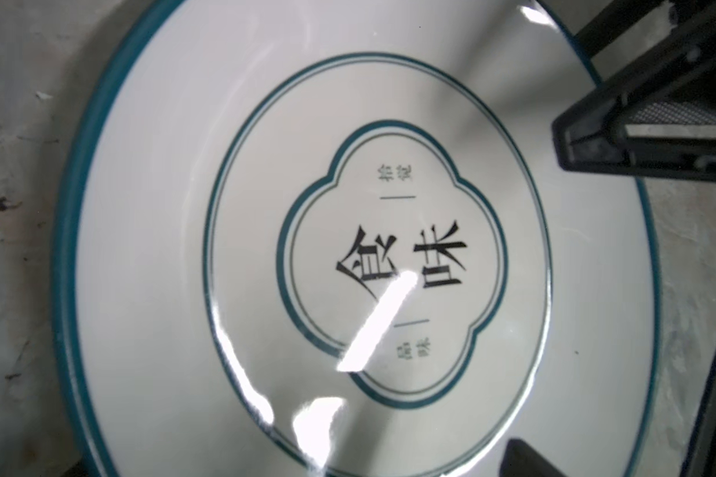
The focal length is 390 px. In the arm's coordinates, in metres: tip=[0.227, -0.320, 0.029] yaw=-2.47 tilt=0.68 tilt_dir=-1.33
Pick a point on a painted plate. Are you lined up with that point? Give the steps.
Painted plate: pixel (348, 294)
Where the gripper would land if it went straight down: (292, 438)
Gap right in the picture ≈ 0.019 m
Gap up in the picture ≈ 0.036 m
Picture right, in the arm's axes = (cos(yaw), sin(yaw)) = (cos(-2.47), sin(-2.47)) = (-0.783, -0.622)
Picture up, in the arm's axes = (-sin(yaw), cos(yaw)) = (0.622, -0.783)
Move = gap right × picture right + gap up × picture up = 0.019 × (-0.783, -0.622) + 0.036 × (0.622, -0.783) = (0.008, -0.040) m
New position = tip + move = (0.227, -0.320) + (0.008, -0.040) = (0.235, -0.360) m
Length of the move = √(0.008² + (-0.040)²) = 0.041 m
Lined up (within 0.02 m)? 0.041 ≥ 0.02, so no
